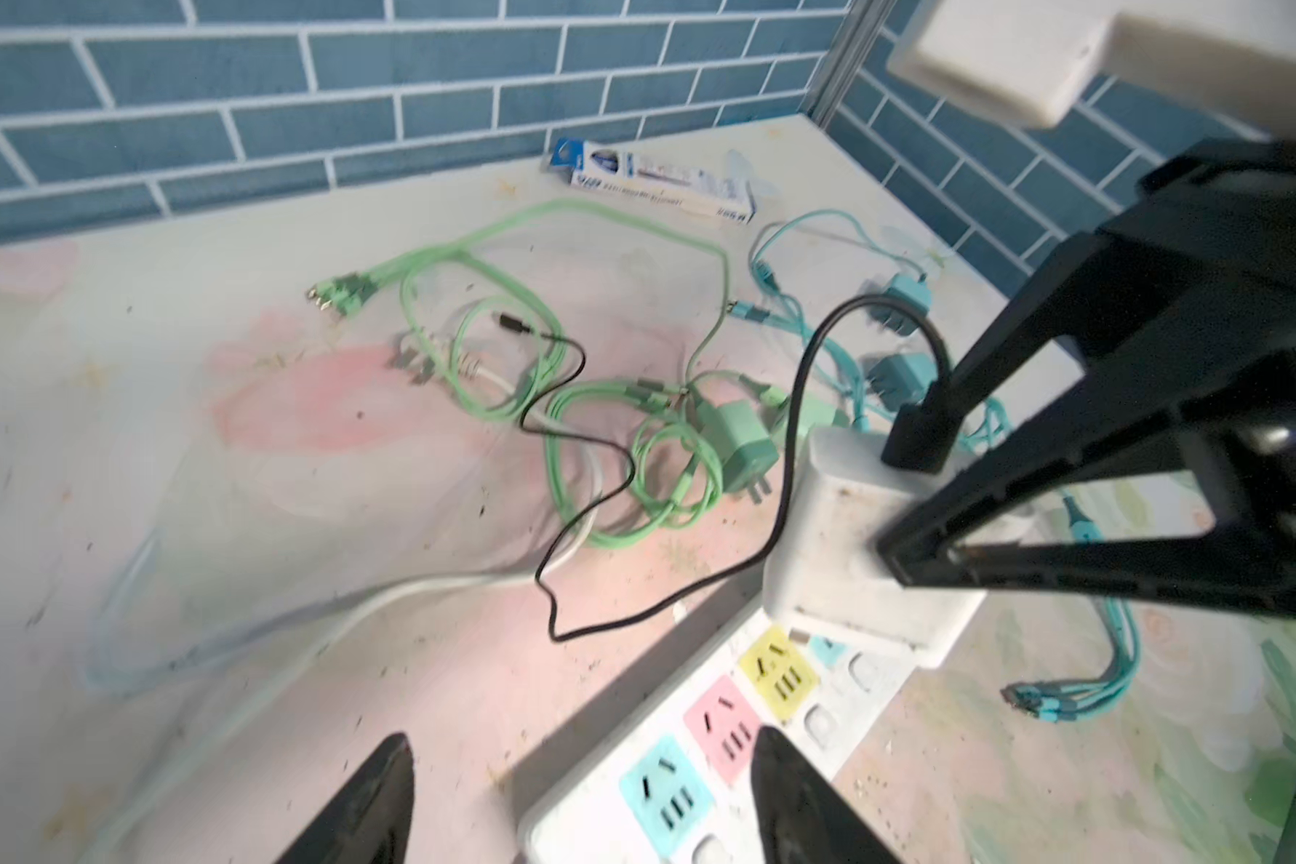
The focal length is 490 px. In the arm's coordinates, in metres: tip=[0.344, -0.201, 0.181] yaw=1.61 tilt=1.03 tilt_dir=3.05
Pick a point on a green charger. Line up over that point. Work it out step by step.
Green charger: pixel (738, 445)
Going straight down, the gripper lands at: (496, 776)
Offset right in the image ≈ 0.136 m
Offset up in the image ≈ 0.167 m
Image right, in the arm's axes = (cos(yaw), sin(yaw)) = (cos(1.61), sin(1.61)) = (-0.039, 0.999)
Image up, in the arm's axes = (-sin(yaw), cos(yaw)) = (-0.999, -0.039)
Move = offset right · image right + offset up · image up = 0.136 · (-0.039, 0.999) + 0.167 · (-0.999, -0.039) = (-0.172, 0.129) m
Goal = tip + move = (0.344, -0.201) + (-0.172, 0.129) = (0.172, -0.072) m
Distance to move = √((-0.172)² + 0.129²) = 0.215 m
Lined up before moving (within 0.02 m)? 0.215 ≥ 0.02, so no
